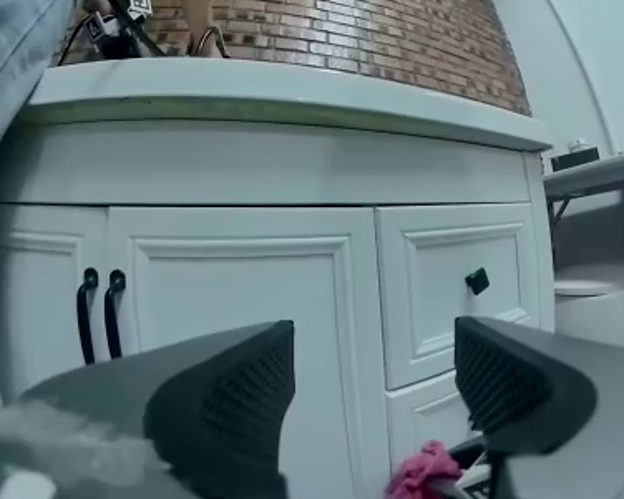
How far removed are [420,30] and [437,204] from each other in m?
1.09

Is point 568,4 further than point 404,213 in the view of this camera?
Yes

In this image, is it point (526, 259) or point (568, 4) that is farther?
point (568, 4)

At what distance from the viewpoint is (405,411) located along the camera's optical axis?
289mm

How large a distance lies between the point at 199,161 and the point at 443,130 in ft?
0.98

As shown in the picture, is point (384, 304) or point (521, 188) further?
point (521, 188)

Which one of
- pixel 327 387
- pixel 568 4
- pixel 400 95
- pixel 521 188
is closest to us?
pixel 400 95

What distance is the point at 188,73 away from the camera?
0.673 ft

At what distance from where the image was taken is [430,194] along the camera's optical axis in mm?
291

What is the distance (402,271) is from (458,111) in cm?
22.1

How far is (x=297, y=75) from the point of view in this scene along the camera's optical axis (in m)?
0.22

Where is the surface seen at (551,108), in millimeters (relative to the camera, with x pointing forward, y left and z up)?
(739, -1163, 645)

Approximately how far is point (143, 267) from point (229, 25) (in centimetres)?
91.4

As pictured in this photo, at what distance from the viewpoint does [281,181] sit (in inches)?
10.45

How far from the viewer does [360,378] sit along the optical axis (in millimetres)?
282

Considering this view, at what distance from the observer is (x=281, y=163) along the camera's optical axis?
0.868 ft

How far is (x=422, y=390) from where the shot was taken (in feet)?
0.95

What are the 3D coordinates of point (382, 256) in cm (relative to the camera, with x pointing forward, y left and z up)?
(28.0, -7.9, -0.9)

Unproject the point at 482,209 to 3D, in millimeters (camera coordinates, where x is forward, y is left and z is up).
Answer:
(299, -238, 48)

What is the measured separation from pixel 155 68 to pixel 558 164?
104.1 centimetres

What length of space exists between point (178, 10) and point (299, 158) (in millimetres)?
983

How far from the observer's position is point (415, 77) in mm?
785

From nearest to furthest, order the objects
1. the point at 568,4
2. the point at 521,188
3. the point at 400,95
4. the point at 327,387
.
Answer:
1. the point at 400,95
2. the point at 327,387
3. the point at 521,188
4. the point at 568,4
